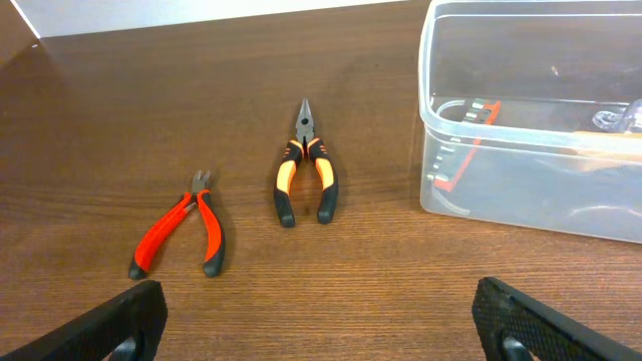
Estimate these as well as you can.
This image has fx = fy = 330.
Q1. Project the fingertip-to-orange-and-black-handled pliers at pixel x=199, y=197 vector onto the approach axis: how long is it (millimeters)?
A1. 174 millimetres

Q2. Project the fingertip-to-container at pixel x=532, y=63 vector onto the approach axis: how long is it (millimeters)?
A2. 259 millimetres

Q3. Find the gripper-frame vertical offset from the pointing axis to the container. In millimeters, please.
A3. up by 37 millimetres

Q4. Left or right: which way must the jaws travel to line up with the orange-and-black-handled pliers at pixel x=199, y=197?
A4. left

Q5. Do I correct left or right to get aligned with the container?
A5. right

